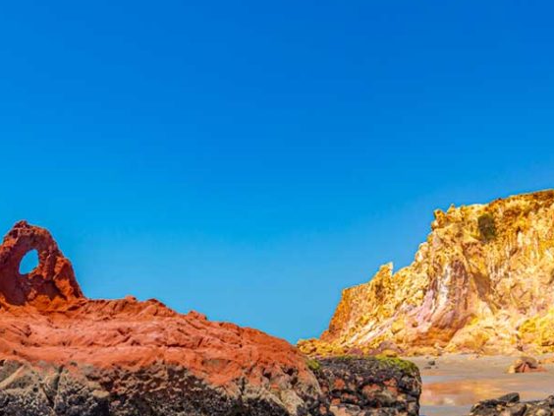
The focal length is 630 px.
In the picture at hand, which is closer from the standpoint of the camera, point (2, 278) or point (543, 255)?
point (2, 278)

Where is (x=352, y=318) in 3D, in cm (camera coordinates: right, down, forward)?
(799, 1164, 6562)

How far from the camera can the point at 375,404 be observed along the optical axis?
10702 mm

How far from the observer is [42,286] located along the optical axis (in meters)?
9.85

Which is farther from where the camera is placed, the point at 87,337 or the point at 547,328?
the point at 547,328

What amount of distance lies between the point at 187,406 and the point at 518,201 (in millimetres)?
40634

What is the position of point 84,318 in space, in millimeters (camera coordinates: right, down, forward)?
(-2438, 1425, 8471)

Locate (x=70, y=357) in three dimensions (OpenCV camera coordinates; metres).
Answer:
(-1.94, 1.43, 6.28)

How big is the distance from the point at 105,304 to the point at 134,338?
2.62m

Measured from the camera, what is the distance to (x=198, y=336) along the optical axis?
734 centimetres

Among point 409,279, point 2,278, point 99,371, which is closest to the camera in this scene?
point 99,371

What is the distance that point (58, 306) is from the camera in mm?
9621

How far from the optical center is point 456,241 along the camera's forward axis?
43.9m

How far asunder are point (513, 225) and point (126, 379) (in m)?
40.3

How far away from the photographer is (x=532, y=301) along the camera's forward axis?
38718mm

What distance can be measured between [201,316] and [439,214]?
1689 inches

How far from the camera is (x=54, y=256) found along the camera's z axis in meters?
10.1

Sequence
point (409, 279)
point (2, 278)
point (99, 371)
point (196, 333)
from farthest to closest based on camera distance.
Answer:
point (409, 279) → point (2, 278) → point (196, 333) → point (99, 371)

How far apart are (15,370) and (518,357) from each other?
97.1ft

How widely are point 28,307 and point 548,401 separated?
854 cm

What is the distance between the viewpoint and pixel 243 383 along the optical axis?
694 cm

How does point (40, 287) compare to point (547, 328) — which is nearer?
point (40, 287)

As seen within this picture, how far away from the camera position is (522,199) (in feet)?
140
